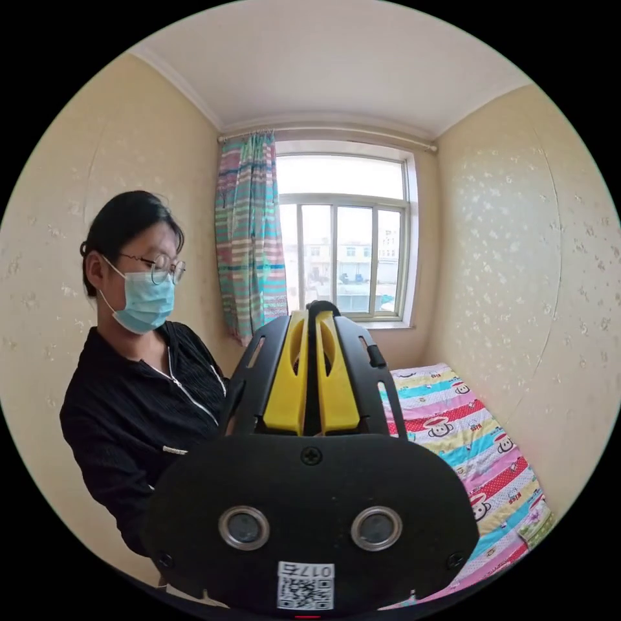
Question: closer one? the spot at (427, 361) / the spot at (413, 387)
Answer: spot at (413, 387)

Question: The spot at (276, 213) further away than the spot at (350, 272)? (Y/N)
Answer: N

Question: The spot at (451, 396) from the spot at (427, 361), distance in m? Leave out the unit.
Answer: 1.05

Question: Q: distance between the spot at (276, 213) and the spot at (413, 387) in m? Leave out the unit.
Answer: 2.57

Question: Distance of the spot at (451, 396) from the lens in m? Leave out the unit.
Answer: 1.46

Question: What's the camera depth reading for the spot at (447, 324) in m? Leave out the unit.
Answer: 2.01

